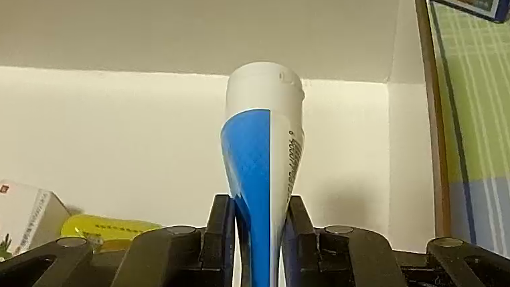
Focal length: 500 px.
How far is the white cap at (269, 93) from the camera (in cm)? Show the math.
Real size ≈ 2.4 cm
Opposite edges: (227, 85), (301, 100)
Size in the image = √((301 - 227)² + (100 - 85)²) = 76 px
Distance from the camera = focal length · real size / size in the image = 500 · 2.4 / 76 = 15.8 cm
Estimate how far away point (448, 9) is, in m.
0.355
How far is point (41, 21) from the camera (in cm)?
31.2
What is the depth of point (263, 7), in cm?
27.8
